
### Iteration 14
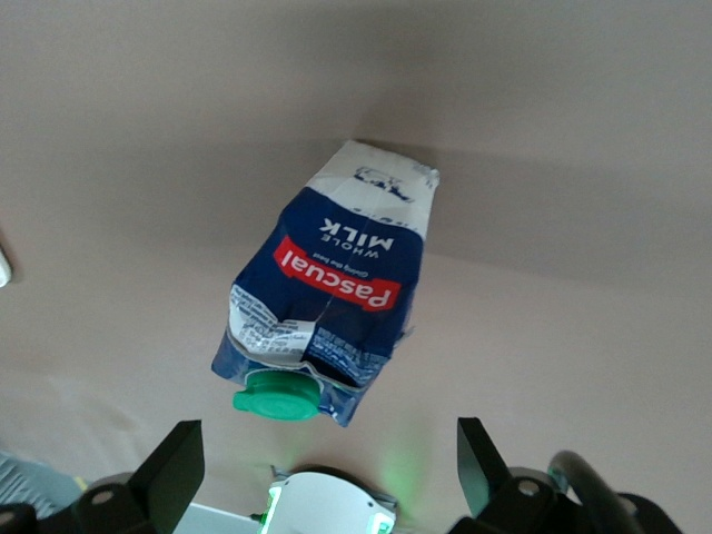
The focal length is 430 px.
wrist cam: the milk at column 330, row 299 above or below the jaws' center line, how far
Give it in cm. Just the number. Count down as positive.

-4.7


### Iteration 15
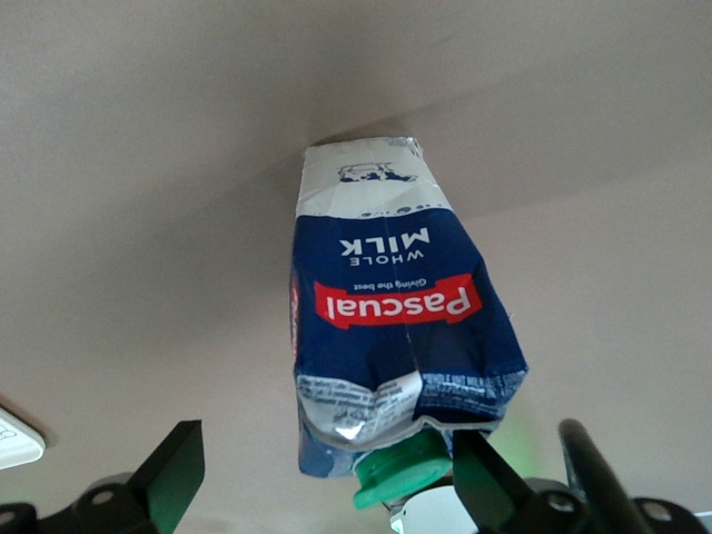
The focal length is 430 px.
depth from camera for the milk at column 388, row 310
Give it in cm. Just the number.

13.9


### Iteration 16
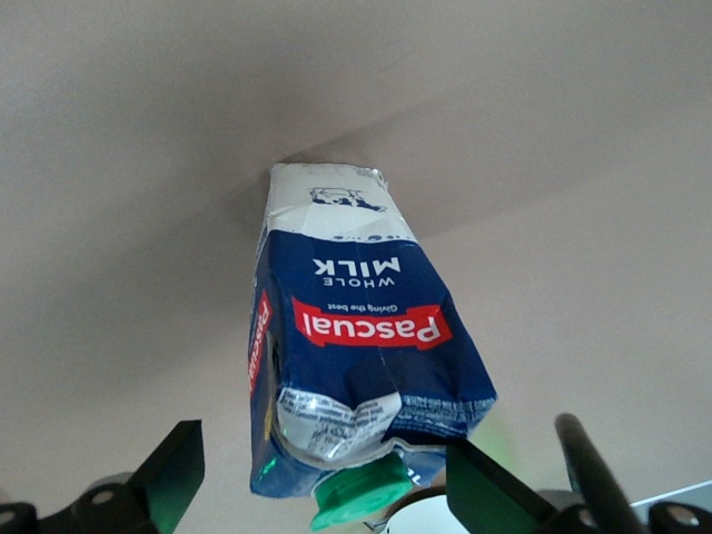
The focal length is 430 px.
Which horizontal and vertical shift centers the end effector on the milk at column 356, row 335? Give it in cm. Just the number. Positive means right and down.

[1.0, -4.0]

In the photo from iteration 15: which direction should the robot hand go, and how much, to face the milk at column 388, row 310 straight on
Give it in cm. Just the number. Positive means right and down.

[2.0, -4.9]

